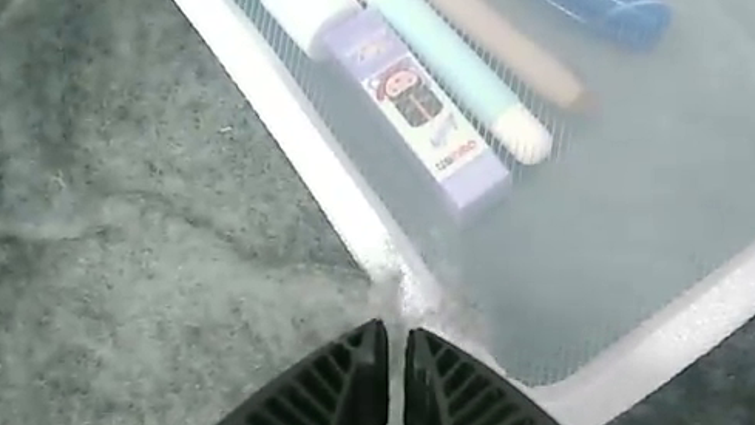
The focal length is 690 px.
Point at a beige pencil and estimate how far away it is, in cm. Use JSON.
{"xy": [471, 14], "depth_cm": 20.3}
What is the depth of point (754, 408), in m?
0.167
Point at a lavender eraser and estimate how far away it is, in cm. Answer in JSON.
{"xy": [471, 176], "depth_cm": 18.0}
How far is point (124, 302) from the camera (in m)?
0.181
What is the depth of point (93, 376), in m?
0.175
